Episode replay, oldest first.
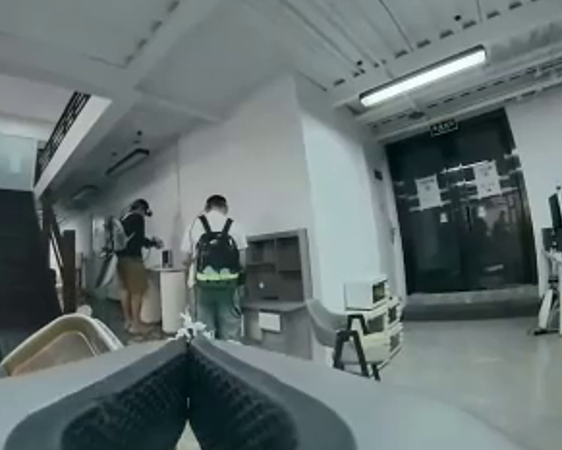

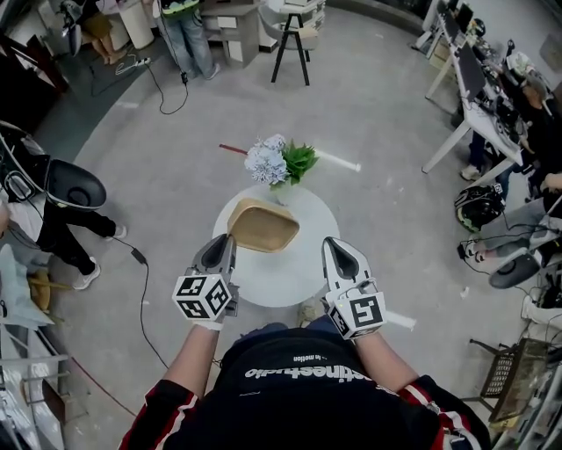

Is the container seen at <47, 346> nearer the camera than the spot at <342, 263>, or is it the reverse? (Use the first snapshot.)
container seen at <47, 346>

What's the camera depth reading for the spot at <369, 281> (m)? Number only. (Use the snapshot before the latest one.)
2.91

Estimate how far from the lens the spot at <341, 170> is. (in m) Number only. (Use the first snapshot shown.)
3.37

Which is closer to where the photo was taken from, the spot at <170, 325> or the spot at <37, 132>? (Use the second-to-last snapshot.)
spot at <170, 325>

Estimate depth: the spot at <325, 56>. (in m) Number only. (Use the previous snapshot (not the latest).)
2.85

